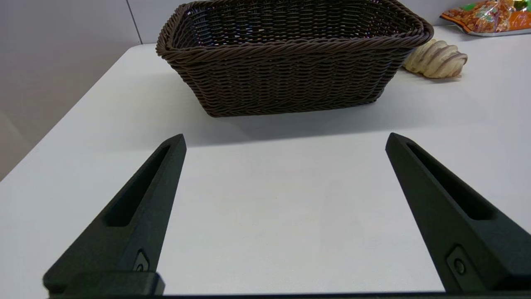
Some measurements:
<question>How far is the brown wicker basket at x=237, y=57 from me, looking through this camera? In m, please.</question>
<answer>0.266</answer>
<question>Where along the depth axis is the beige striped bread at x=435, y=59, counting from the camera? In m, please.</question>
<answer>0.386</answer>
